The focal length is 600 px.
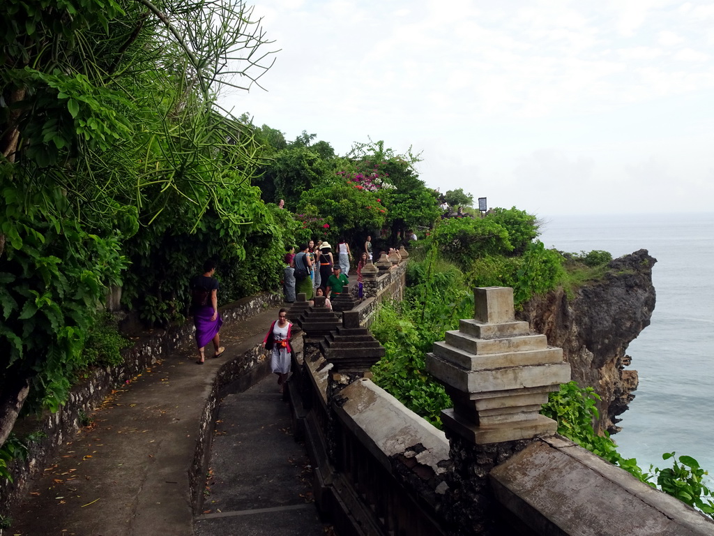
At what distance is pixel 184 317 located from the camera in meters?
11.9

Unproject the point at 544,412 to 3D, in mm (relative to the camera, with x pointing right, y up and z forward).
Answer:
(1735, -1334, 5602)

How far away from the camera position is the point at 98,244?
514cm

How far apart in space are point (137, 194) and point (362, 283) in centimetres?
1046

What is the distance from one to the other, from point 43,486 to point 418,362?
403cm

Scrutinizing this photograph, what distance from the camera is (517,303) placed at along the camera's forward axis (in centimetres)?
820

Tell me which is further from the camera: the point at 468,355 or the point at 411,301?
the point at 411,301

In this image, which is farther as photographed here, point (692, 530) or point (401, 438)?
point (401, 438)

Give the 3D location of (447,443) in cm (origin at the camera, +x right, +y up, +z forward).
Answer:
(51, -99, 342)

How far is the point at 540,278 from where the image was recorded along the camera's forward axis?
12906 millimetres

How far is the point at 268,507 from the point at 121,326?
18.2ft

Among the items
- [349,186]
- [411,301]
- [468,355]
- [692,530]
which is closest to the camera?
[692,530]

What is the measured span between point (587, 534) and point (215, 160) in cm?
365

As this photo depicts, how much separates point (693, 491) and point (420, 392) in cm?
346

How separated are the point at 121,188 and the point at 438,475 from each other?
403 cm

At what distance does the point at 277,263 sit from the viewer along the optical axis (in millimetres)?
16672

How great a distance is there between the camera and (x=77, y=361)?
6.30 meters

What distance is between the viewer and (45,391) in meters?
4.84

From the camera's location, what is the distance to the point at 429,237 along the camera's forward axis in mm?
24656

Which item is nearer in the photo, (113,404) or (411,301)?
(113,404)

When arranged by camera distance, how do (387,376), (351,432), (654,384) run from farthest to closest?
(654,384), (387,376), (351,432)

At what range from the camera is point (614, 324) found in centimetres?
2905

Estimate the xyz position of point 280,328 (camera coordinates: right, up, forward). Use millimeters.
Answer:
(-1160, -917, 9188)
